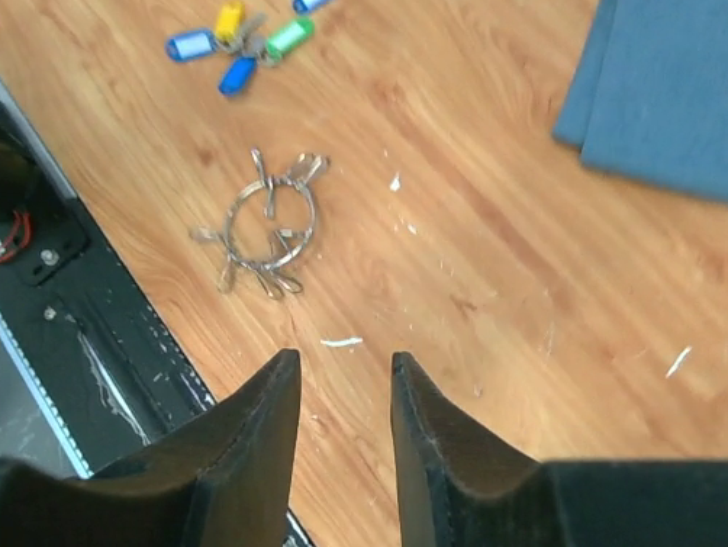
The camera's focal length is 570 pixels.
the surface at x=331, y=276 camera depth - 46.3 centimetres
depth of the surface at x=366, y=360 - 44.3 centimetres
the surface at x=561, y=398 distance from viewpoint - 41.1 centimetres
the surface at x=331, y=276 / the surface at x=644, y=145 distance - 26.1 centimetres
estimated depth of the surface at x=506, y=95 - 47.1 centimetres
